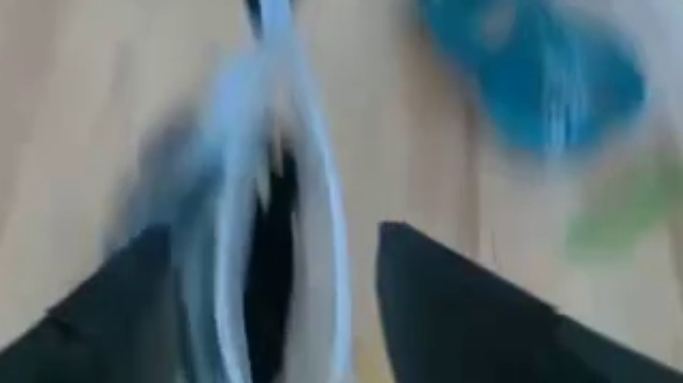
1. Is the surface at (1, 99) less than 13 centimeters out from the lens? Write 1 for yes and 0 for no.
0
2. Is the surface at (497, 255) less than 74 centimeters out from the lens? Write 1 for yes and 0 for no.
1
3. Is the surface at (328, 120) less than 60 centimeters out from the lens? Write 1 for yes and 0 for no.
1
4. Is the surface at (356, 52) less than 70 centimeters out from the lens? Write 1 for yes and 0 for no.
1
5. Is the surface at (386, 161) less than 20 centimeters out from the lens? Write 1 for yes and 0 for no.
0
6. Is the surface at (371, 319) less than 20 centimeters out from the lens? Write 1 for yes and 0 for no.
0
